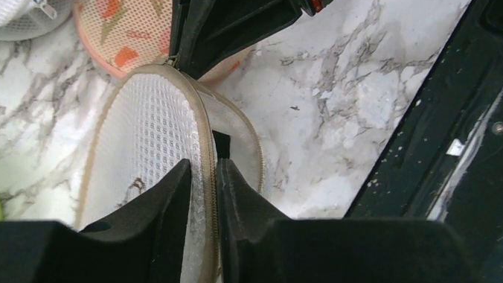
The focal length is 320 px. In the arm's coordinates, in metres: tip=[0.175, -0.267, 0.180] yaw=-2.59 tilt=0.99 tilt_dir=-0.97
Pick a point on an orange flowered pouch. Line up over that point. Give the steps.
Orange flowered pouch: pixel (123, 1)
Where the gripper would land: (203, 165)
Offset right in the picture ≈ -0.087 m
Offset up in the picture ≈ 0.146 m
Picture right, in the arm's axes = (cos(yaw), sin(yaw)) = (cos(-2.59), sin(-2.59)) = (-0.852, -0.524)
Picture up, in the arm's axes = (-sin(yaw), cos(yaw)) = (0.524, -0.852)
Move = offset right * picture right + offset up * picture up = -0.087 * (-0.852, -0.524) + 0.146 * (0.524, -0.852) = (0.151, -0.079) m
New position = tip + move = (0.175, -0.267) + (0.151, -0.079) = (0.326, -0.346) m
Distance to move = sqrt(0.151^2 + (-0.079)^2) = 0.170 m
Lined up before moving (within 0.02 m)? 0.170 >= 0.02, so no
